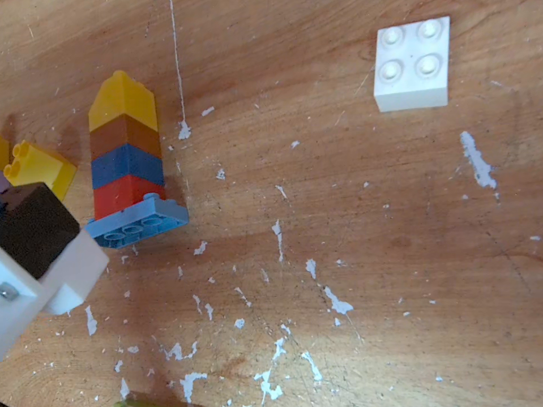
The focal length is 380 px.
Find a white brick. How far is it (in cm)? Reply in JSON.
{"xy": [412, 64], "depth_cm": 17.7}
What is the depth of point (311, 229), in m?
0.21
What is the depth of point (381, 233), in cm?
19.1
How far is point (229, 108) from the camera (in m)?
0.24
